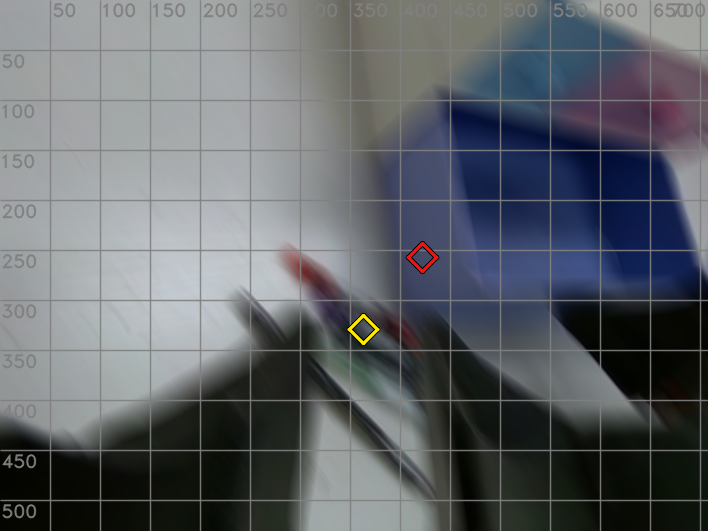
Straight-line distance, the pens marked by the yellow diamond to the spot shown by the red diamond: 54 millimetres.
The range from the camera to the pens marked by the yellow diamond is 331 millimetres.
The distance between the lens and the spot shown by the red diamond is 341 millimetres.
